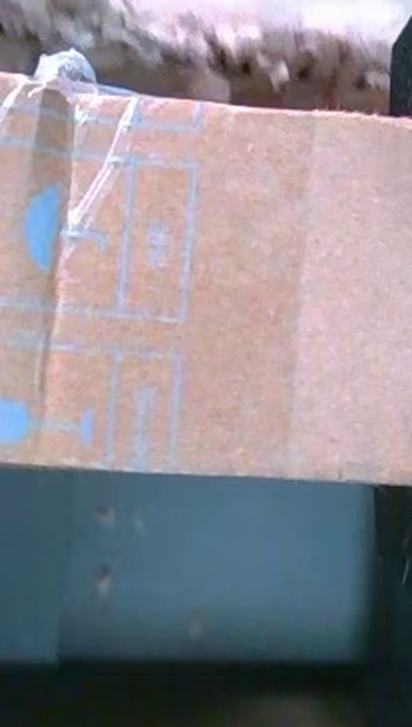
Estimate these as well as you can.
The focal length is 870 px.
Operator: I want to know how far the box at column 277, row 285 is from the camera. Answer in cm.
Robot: approximately 11 cm
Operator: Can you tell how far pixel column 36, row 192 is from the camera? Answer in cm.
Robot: approximately 12 cm
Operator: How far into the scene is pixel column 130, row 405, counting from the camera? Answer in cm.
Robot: approximately 11 cm
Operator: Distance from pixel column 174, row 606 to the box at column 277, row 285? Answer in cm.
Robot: approximately 37 cm
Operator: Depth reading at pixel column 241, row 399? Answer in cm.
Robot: approximately 11 cm
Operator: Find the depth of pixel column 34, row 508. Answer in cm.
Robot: approximately 43 cm
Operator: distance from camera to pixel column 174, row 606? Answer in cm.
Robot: approximately 46 cm
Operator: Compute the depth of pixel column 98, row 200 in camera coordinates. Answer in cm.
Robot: approximately 12 cm
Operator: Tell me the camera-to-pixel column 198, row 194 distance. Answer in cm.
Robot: approximately 12 cm
